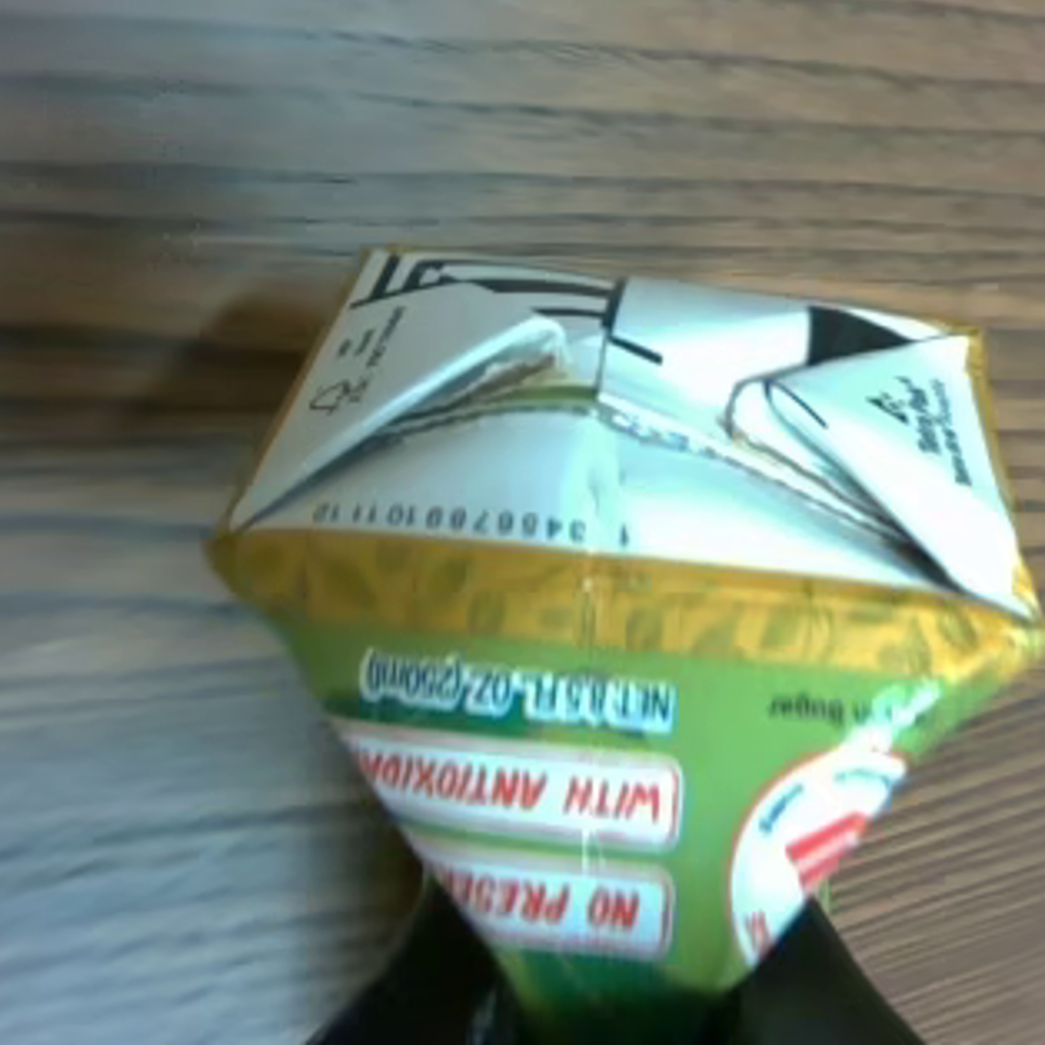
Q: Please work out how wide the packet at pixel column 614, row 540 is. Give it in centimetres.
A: 5.4 cm
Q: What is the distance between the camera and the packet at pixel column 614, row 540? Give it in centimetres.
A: 6.3 cm
